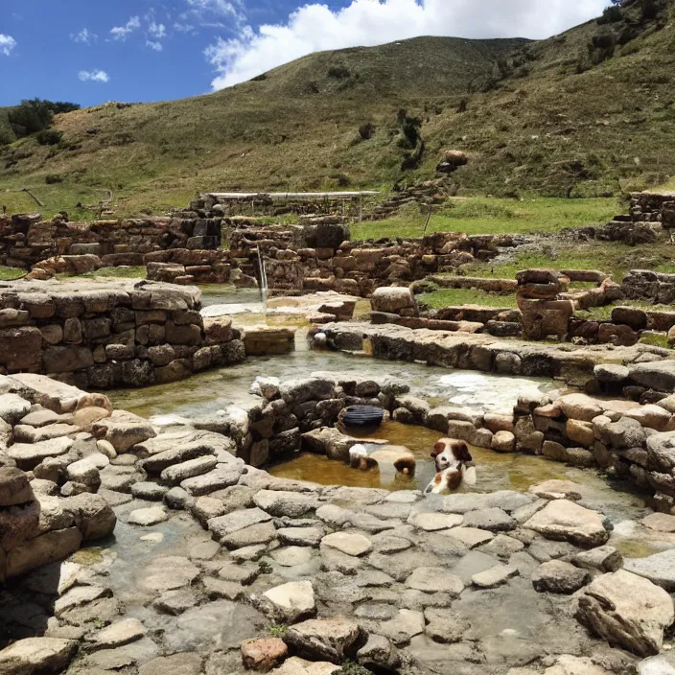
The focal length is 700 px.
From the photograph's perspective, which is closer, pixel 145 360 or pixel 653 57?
pixel 145 360

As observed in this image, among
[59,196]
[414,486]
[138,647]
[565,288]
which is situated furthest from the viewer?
[59,196]

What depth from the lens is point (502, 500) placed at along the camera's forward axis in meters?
4.60

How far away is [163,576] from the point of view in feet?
11.9

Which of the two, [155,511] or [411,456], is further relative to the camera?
[411,456]

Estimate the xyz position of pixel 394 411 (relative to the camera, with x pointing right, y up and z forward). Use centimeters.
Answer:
(64, -83, 784)

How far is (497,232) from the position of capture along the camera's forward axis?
837 inches

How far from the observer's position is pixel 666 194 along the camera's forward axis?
21719 mm

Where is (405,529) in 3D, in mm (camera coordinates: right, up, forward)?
(400, -1137, 4152)

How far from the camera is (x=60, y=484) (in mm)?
4480

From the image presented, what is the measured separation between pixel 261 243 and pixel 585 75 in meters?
29.4

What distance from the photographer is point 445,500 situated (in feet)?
15.1

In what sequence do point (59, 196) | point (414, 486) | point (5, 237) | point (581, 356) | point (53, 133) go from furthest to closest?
point (53, 133) → point (59, 196) → point (5, 237) → point (581, 356) → point (414, 486)

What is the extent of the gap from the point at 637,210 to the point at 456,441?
56.1 ft

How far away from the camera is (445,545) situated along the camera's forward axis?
394 centimetres

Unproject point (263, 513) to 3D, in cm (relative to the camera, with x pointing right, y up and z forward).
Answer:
(-46, -109, 436)

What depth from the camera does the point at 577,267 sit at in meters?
16.0

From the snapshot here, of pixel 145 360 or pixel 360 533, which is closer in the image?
pixel 360 533

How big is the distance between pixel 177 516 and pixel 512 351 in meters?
5.47

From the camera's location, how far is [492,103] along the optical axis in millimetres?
41656

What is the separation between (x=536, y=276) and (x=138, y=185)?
117ft

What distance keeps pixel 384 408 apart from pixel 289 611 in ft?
16.1

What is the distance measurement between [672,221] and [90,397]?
17.3 meters
